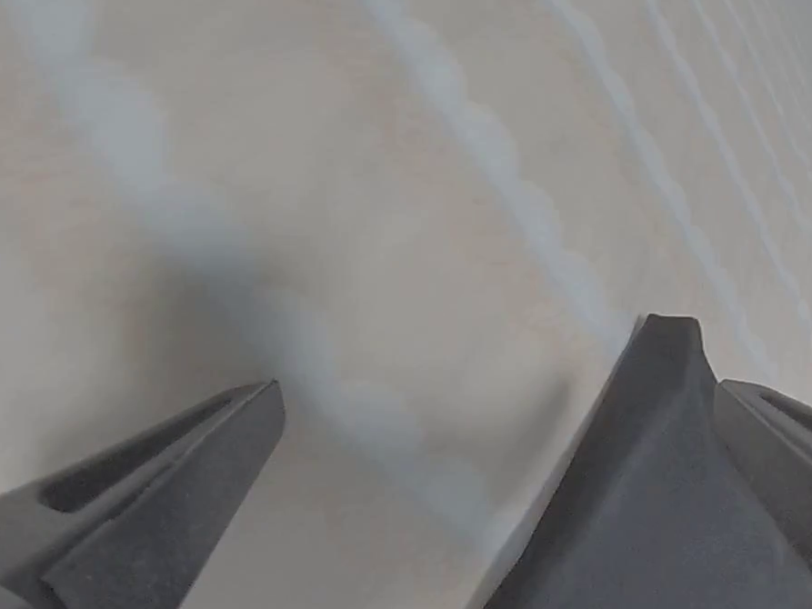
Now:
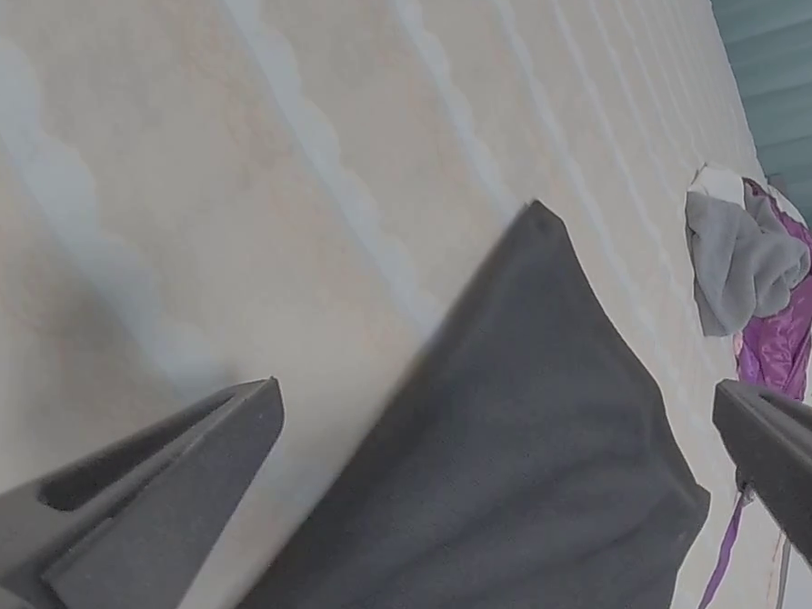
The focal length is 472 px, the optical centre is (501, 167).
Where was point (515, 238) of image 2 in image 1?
[627, 392]
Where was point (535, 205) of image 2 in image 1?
[653, 326]
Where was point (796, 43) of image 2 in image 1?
out of view
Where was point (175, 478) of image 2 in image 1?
on the gripper
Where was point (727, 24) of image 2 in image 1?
out of view
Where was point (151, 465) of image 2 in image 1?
on the gripper
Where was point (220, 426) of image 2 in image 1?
on the gripper
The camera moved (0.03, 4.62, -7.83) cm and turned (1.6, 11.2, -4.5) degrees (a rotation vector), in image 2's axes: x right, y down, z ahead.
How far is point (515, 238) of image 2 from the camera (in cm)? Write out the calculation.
Same point in image 1: (627, 392)
Lens distortion: too large to triangulate
Depth ~ 22.5 cm
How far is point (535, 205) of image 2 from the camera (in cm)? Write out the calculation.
Same point in image 1: (653, 326)
Lens distortion: too large to triangulate
Depth ~ 24.9 cm
